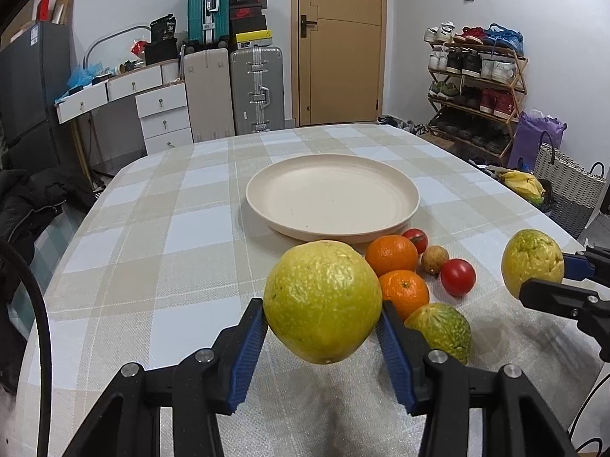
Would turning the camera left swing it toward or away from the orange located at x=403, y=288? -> Away from
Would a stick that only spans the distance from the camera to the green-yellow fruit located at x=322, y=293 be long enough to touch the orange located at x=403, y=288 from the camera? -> No
